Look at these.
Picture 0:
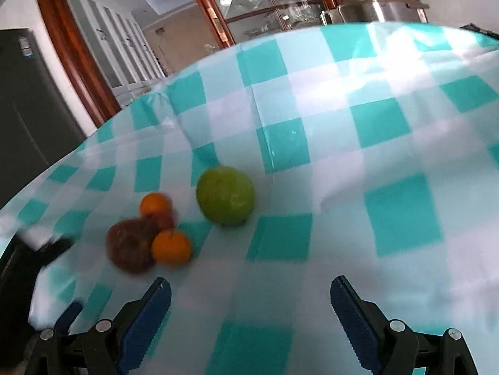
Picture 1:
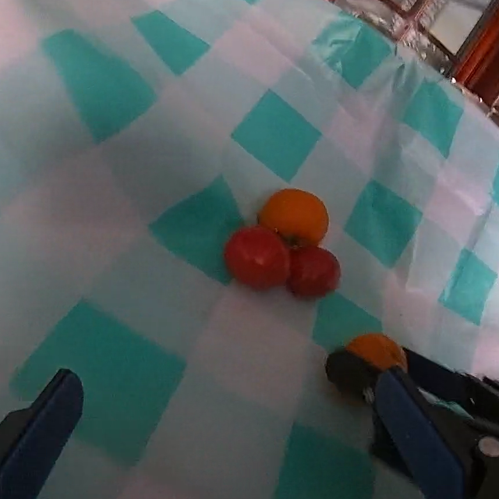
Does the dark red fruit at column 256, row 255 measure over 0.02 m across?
Yes.

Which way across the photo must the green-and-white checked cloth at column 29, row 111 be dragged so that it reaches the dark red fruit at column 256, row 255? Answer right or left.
Right.

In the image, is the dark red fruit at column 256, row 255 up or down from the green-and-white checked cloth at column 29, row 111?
Down.

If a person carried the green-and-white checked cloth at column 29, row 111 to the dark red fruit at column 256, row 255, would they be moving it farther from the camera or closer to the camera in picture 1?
Farther.

